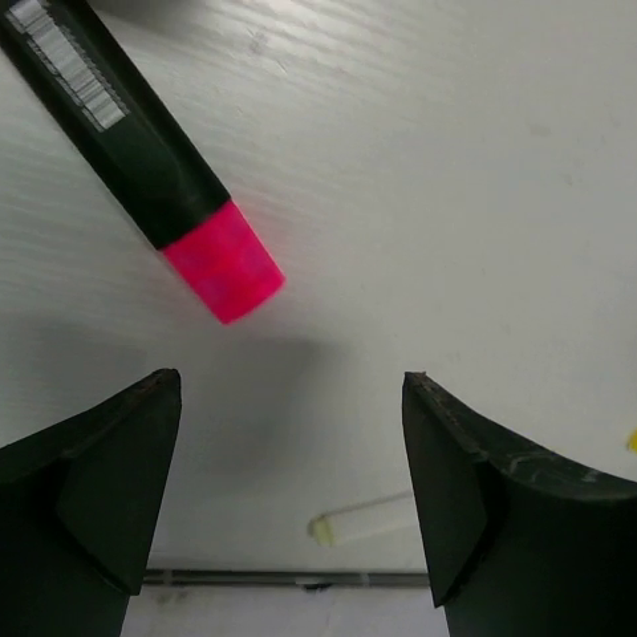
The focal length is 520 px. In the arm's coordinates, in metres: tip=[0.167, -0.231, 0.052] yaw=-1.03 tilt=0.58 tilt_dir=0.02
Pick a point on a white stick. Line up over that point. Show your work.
White stick: pixel (357, 520)
Spot straight below the gripper: (256, 328)
Error right in the picture ~ 0.042 m
Error up in the picture ~ -0.099 m
Picture right, in the arm's axes = (cos(yaw), sin(yaw)) = (cos(-1.03), sin(-1.03)) = (0.515, -0.857)
Picture up, in the arm's axes = (-sin(yaw), cos(yaw)) = (0.857, 0.515)
Move = error right * picture right + error up * picture up = 0.042 * (0.515, -0.857) + (-0.099) * (0.857, 0.515) = (-0.063, -0.087) m
Target = tip + move = (0.167, -0.231) + (-0.063, -0.087) = (0.104, -0.318) m
Length of the move = sqrt((-0.063)**2 + (-0.087)**2) = 0.107 m
Lined up before moving (within 0.02 m)? 0.107 >= 0.02, so no
